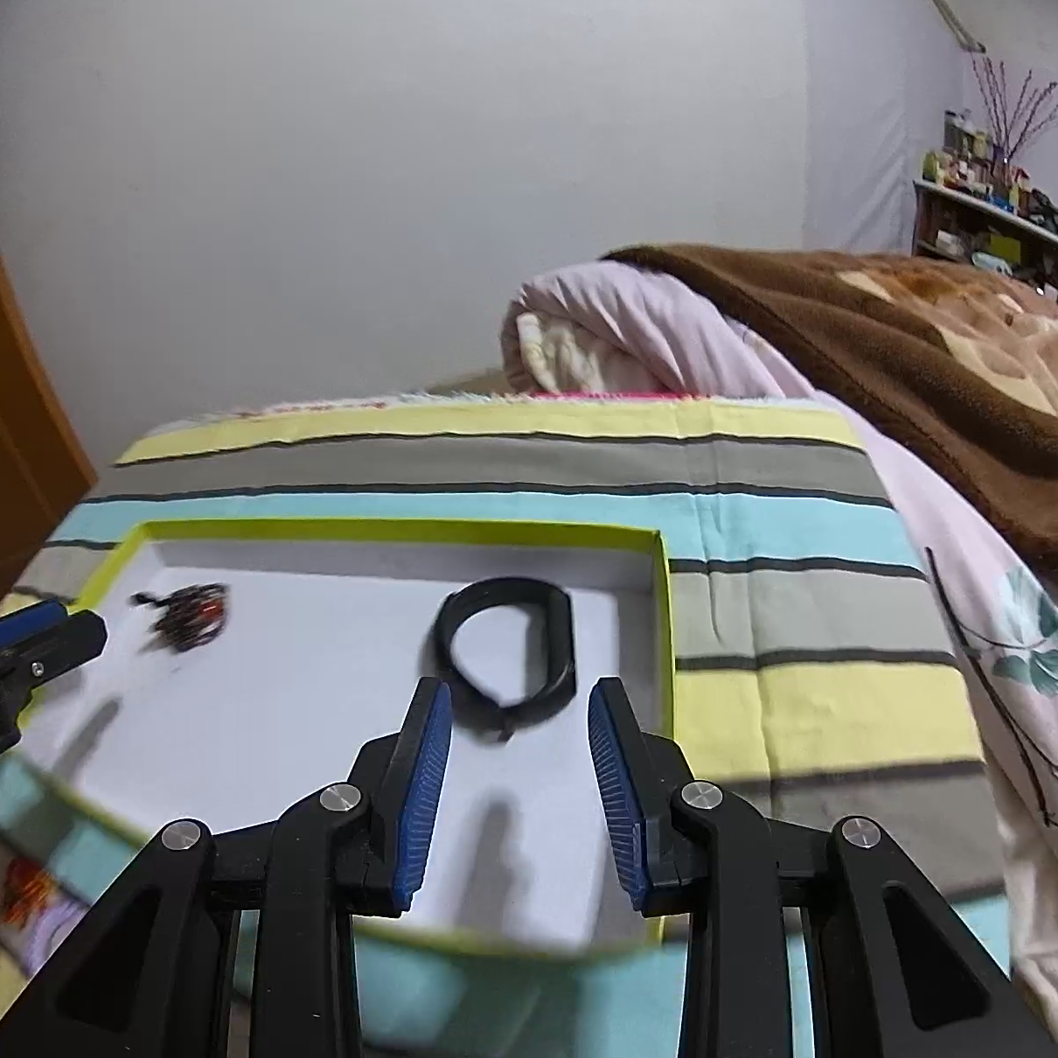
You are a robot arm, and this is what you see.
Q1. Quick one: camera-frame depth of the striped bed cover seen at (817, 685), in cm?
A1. 17.7 centimetres.

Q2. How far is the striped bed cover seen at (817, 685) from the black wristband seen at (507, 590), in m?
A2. 0.129 metres.

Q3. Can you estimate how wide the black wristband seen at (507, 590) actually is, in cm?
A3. 4.9 centimetres.

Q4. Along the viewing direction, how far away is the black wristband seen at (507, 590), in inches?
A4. 8.5 inches.

